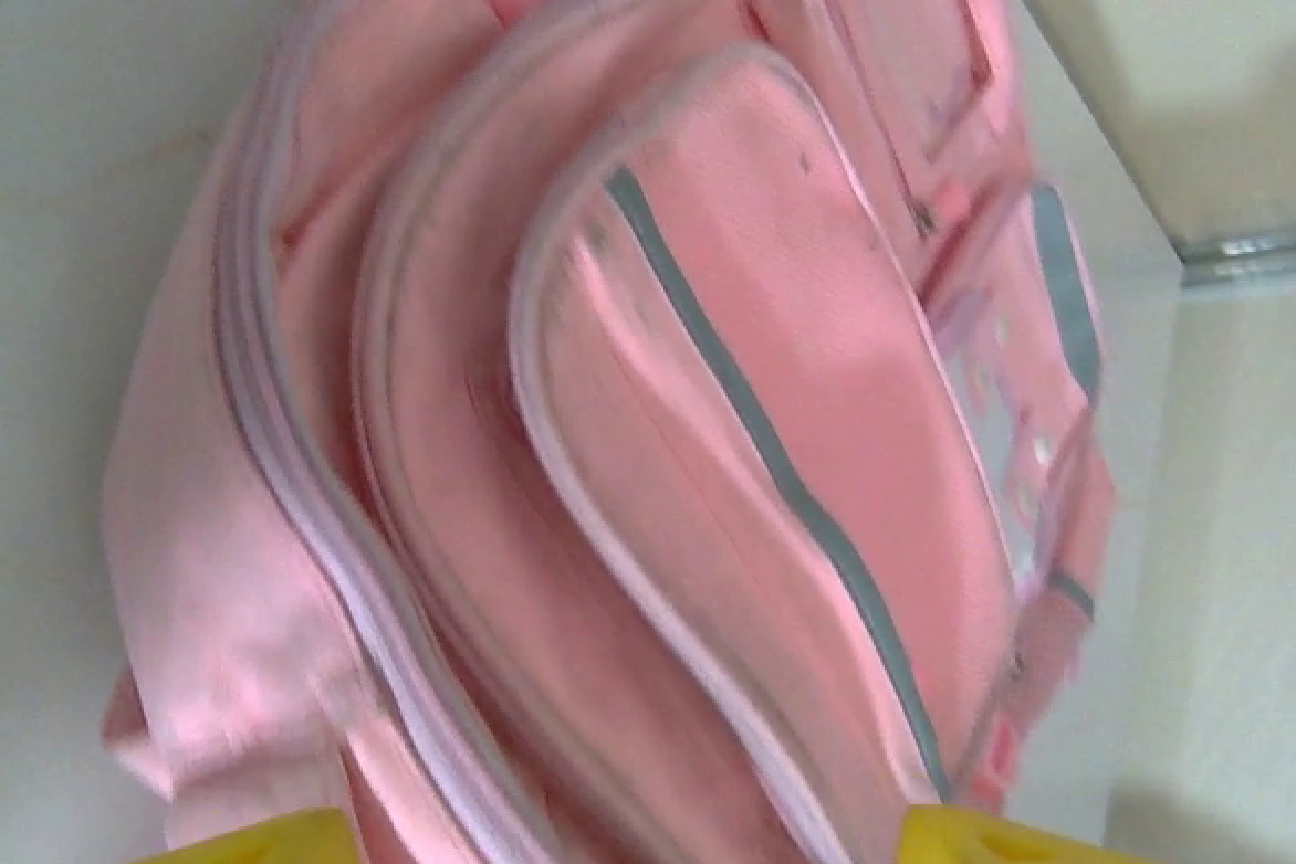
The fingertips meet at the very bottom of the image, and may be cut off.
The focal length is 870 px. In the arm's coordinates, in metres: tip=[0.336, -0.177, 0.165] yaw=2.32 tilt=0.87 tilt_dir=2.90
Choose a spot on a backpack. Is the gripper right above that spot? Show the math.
Backpack: pixel (607, 487)
Spot straight below the gripper: (333, 727)
Gap right in the picture ≈ 0.059 m
Gap up in the picture ≈ 0.040 m
Picture right, in the arm's axes = (cos(yaw), sin(yaw)) = (cos(2.32), sin(2.32)) = (-0.681, 0.732)
Picture up, in the arm's axes = (-sin(yaw), cos(yaw)) = (-0.732, -0.681)
Move = gap right × picture right + gap up × picture up = 0.059 × (-0.681, 0.732) + 0.040 × (-0.732, -0.681) = (-0.069, 0.016) m
Target = tip + move = (0.336, -0.177) + (-0.069, 0.016) = (0.267, -0.161) m
Length of the move = √((-0.069)² + 0.016²) = 0.071 m
Lined up (within 0.02 m)? 0.071 ≥ 0.02, so no
